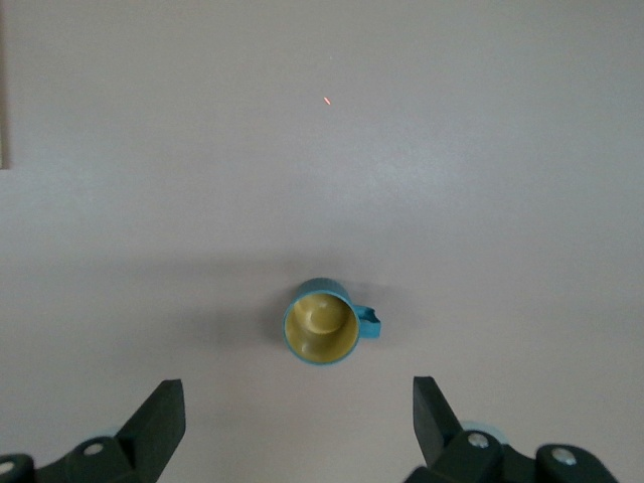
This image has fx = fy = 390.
Q: For this image, determine the depth of the cup at (323,323).
(a) 349 mm (b) 507 mm (c) 736 mm
A: (b) 507 mm
Q: How far does the camera sit from pixel (544,300)?
(a) 336 mm (b) 504 mm (c) 149 mm (d) 224 mm
A: (b) 504 mm
Q: Along the viewing direction, how far away is pixel (611,376)?
(a) 1093 mm (b) 512 mm
A: (b) 512 mm
Q: Q: distance between pixel (603,116) and the cup at (323,323)?
(a) 218 mm (b) 439 mm
A: (b) 439 mm
Q: Depth of pixel (4,224) from the viewer?
(a) 506 mm (b) 887 mm (c) 288 mm (d) 1555 mm
A: (a) 506 mm
Q: How far is pixel (311,440) located from pixel (189,254)?
(a) 652 mm (b) 137 mm (c) 299 mm (d) 63 mm
A: (c) 299 mm
